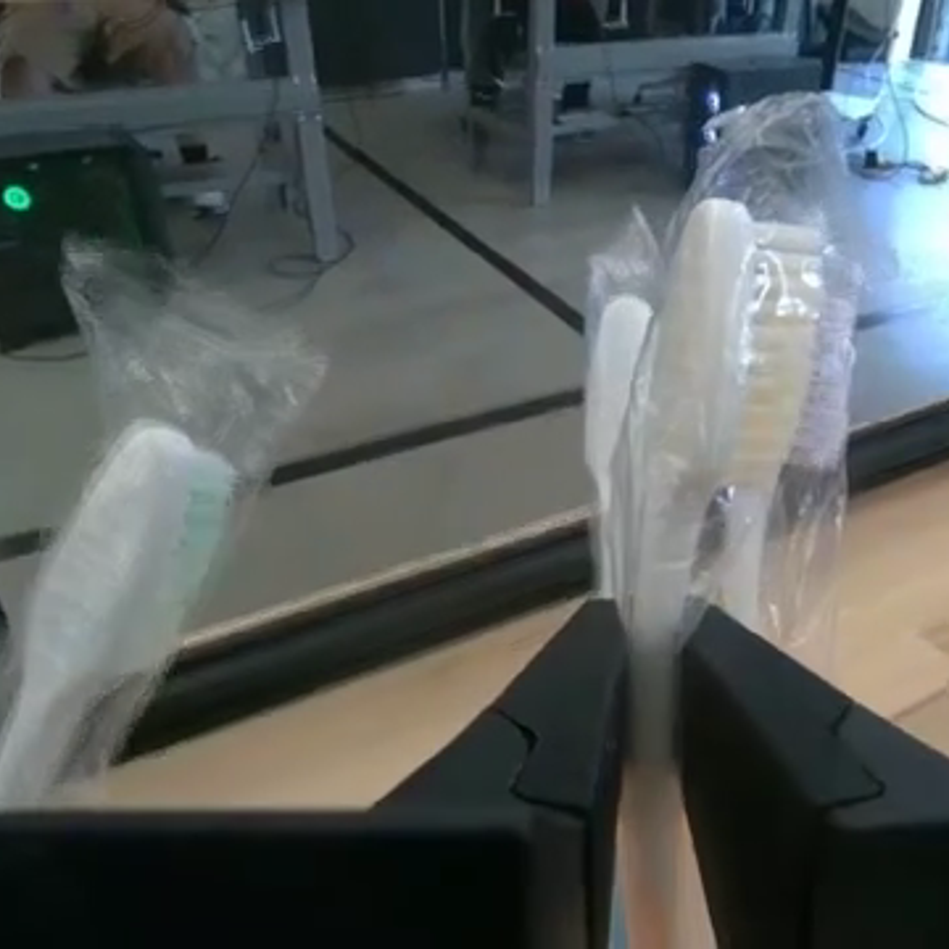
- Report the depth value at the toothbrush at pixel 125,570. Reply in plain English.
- The toothbrush at pixel 125,570 sits about 8.8cm away.
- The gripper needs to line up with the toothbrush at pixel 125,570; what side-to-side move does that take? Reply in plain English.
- Approximately 5.6cm to the left.
